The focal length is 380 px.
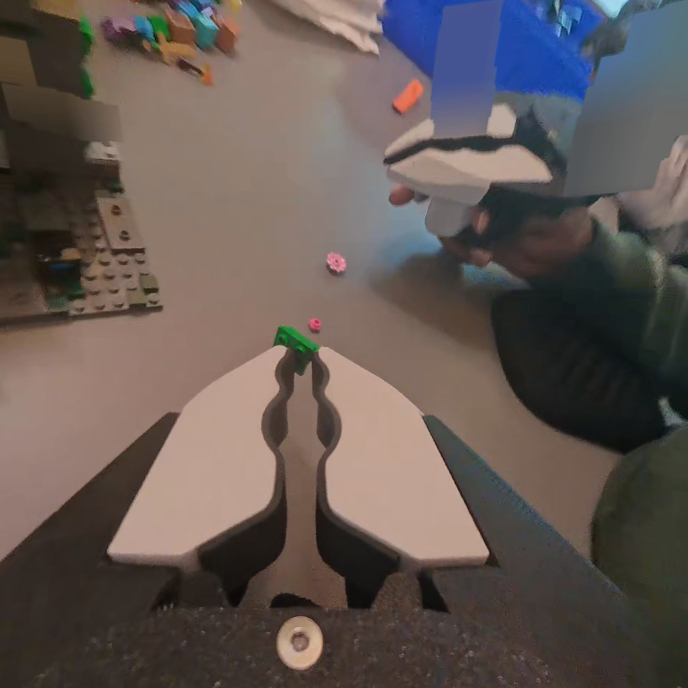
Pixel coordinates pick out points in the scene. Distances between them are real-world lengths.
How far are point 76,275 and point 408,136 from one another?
0.192 metres

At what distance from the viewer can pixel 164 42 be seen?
10.98 inches

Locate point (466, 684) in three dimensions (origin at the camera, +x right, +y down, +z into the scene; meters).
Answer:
(0.015, 0.041, 0.044)

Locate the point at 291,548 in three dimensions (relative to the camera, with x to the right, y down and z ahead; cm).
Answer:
(-2.4, 9.1, 16.0)

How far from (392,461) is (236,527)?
3.5 cm

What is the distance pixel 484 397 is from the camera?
28.1 centimetres

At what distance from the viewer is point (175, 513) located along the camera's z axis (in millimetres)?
64

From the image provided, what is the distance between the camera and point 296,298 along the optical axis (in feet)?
0.775

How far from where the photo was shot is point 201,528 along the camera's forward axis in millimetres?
62

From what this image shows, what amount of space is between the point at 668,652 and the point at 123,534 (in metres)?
0.294

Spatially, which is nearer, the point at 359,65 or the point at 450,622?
the point at 450,622

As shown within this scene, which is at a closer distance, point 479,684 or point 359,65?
point 479,684

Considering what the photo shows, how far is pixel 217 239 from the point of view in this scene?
0.227 meters

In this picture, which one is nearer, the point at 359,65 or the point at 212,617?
the point at 212,617

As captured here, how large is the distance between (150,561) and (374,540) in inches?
1.47

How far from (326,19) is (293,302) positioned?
1.262ft

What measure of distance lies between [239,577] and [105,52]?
0.333 m

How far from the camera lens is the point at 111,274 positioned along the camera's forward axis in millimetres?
176

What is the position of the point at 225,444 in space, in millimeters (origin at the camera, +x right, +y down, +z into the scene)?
(-27, 23, 81)

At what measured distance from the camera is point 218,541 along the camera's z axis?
60 millimetres

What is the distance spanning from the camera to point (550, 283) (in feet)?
1.124
